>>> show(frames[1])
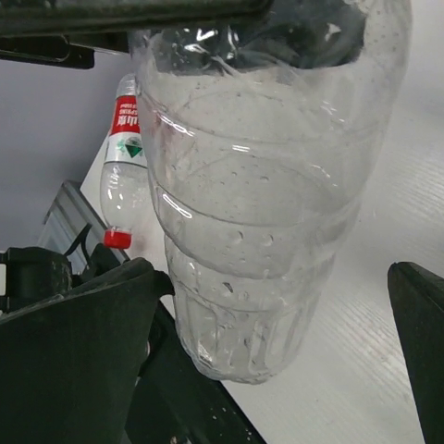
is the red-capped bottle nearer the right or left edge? left
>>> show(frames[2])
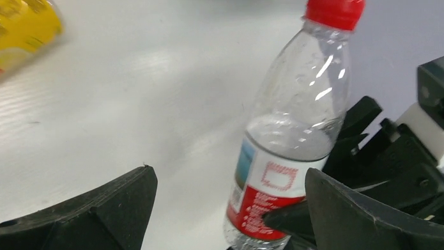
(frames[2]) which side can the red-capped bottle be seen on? right
